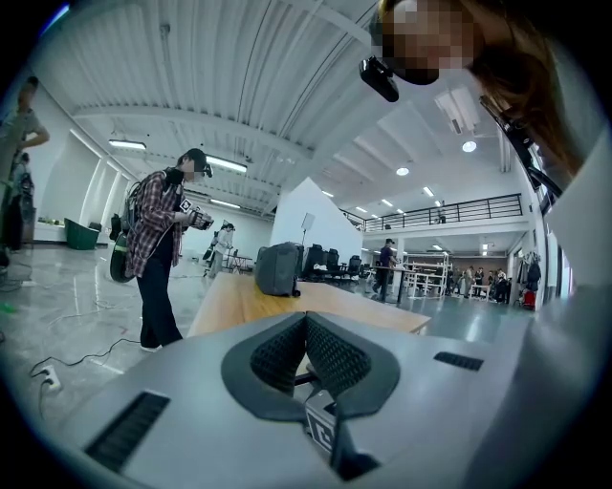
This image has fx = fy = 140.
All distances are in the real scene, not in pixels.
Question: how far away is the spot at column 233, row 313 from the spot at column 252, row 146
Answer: Roughly 301.2 cm.

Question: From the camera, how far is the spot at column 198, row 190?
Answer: Roughly 411.6 cm.

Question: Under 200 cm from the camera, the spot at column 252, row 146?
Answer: No.

